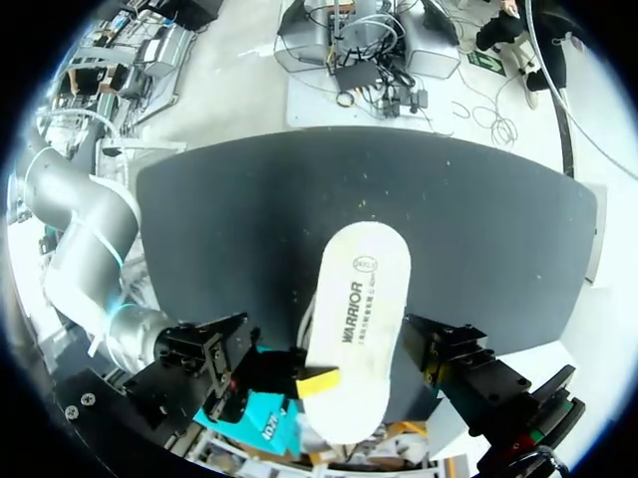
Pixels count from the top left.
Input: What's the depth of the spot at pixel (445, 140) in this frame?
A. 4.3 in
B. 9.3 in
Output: B
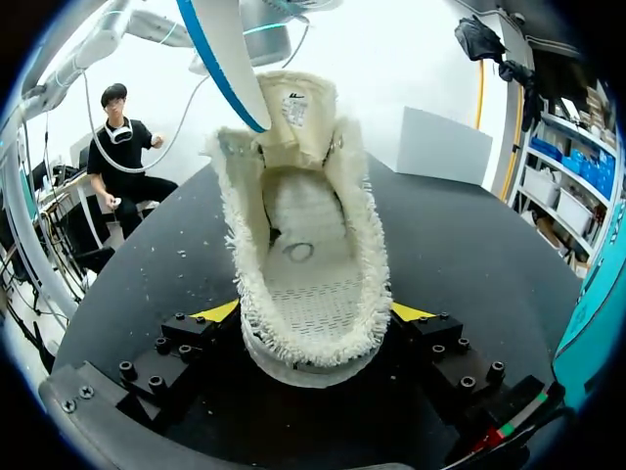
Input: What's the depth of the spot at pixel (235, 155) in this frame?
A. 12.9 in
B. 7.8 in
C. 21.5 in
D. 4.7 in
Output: D
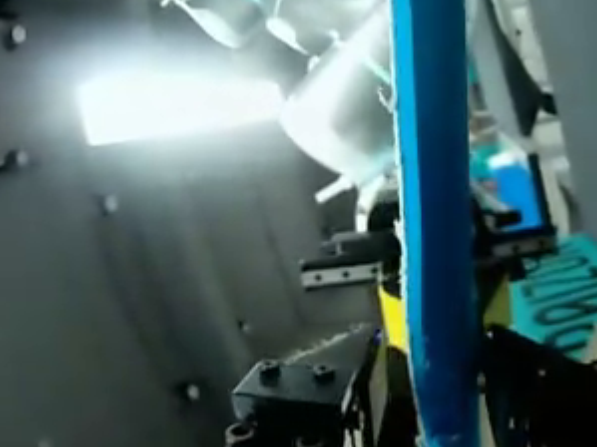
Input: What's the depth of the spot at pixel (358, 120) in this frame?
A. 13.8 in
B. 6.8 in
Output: A
